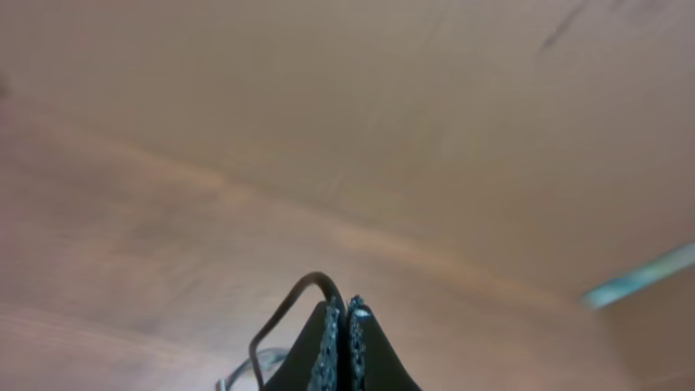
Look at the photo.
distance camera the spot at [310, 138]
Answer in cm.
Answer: 71.4 cm.
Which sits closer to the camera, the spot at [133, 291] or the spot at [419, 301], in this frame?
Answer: The spot at [133, 291].
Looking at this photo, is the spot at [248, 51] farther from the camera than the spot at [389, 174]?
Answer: No.
